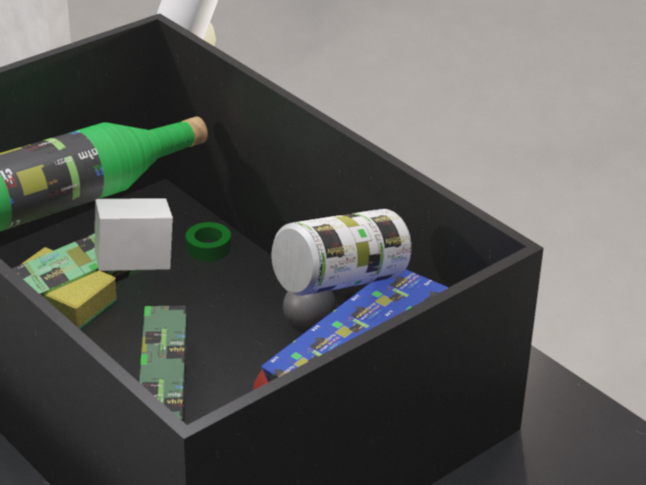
Roughly how far is the surface at <73, 255> from the ball @ <308, 309> in the actual scene in cm? A rough figure will do.

27 cm

The box @ <165, 356> is less than 300 cm from camera, true? Write 1 for yes and 0 for no.

1

Which has the larger distance to the camera, the ball @ <308, 309> or the surface at <571, 6>?

The surface at <571, 6>

Judging by depth only, is the surface at <367, 187> nearer to the viewer than the surface at <490, 204>? Write 1 for yes and 0 for no.

1

From this vantage point, how far off is the bottle @ <84, 166> in cm? A rough figure will do.

154 cm

How far back from the lens is the surface at <39, 130> in cm? A rough figure will do.

166 cm

